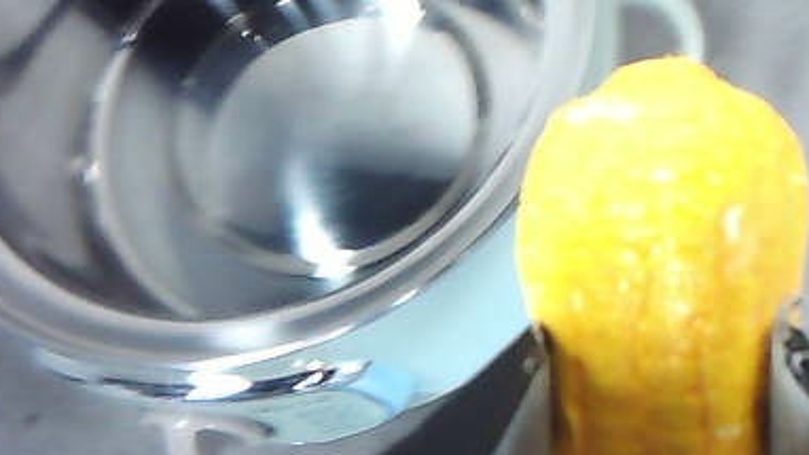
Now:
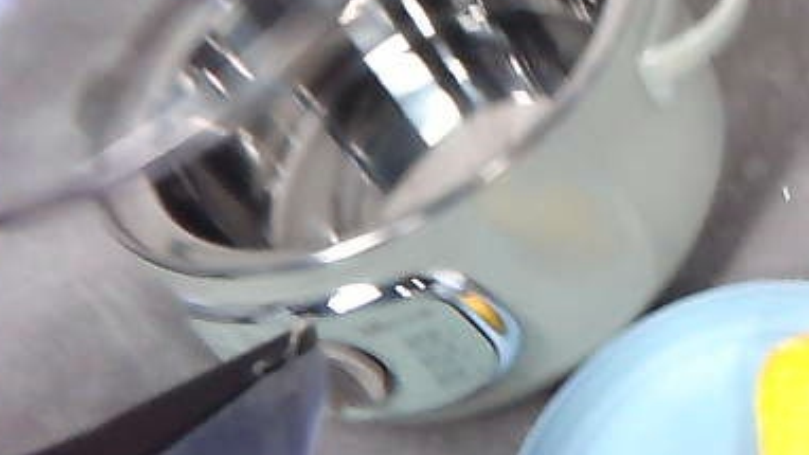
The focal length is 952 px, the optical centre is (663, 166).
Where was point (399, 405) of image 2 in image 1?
[274, 442]
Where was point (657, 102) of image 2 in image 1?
hidden
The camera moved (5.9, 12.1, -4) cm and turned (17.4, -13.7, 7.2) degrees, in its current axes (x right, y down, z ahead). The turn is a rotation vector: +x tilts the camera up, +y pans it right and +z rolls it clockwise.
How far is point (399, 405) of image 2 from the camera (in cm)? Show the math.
Match in image 1: (274, 442)
Lens distortion: small
Corrected for the turn = (274, 442) rotated by (-17.4, 13.7, -7.2) degrees = (542, 805)
Parallax in y = 805 - 405 = 400 px
Pixels from centre = 805 - 166 = 639 px
Depth = (focal length * move down - pixels from centre * move ahead) / parallax = (952 * 12.1 - 639 * (-4)) / 400 = (11519.2 - (-2556)) / 400 = 14075.2 / 400 = 35.2 cm
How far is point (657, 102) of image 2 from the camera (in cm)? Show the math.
Match in image 1: hidden, so can't triangulate
Depth by eye ≈ 35.2 cm
